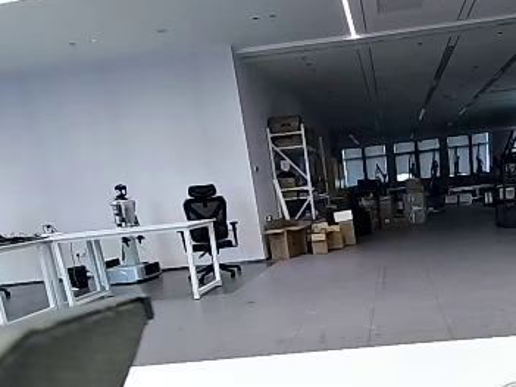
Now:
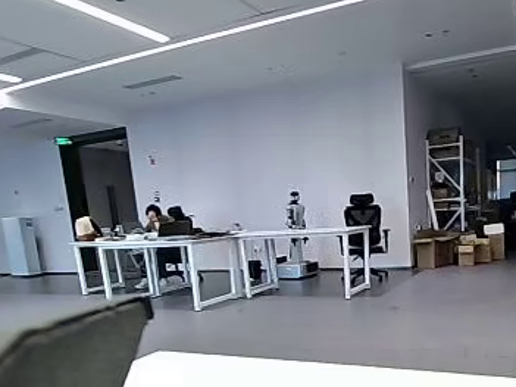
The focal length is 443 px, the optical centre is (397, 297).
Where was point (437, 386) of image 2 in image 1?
[251, 371]
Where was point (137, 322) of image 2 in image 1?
on the gripper
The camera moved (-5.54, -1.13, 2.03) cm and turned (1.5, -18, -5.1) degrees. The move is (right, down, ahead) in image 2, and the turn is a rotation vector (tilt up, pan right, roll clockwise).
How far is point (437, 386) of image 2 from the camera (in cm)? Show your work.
Match in image 1: (251, 371)
Lens distortion: small
Corrected for the turn = (251, 371) rotated by (-1.5, 18, 5.1) degrees = (389, 372)
Shift in x = 389 - 437 = -48 px
Pixels from centre = 389 - 397 = -8 px
Depth = (focal length · move right - pixels from centre · move ahead) / shift = (443 · (-5.54) - (-8) · 2.03) / (-48) = (-2454.22 - (-16.24)) / (-48) = -2437.98 / (-48) = 50.8 cm
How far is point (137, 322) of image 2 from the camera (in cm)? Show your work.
Match in image 1: it moves with the camera, so can't triangulate
Depth ≈ 9.3 cm
